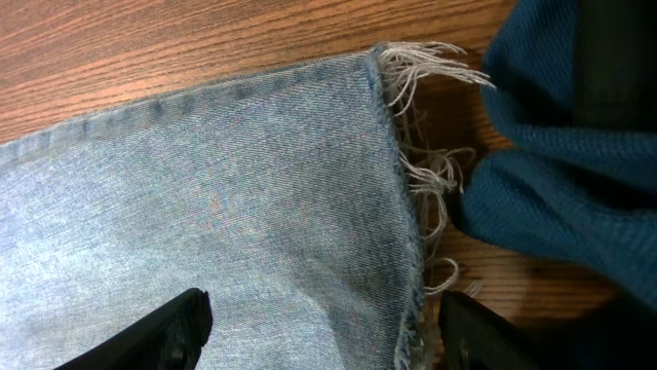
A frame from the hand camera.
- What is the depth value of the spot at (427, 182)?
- 10.5cm
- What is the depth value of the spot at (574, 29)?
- 8.3cm
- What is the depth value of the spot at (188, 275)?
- 14.1cm
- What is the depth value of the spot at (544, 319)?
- 10.5cm
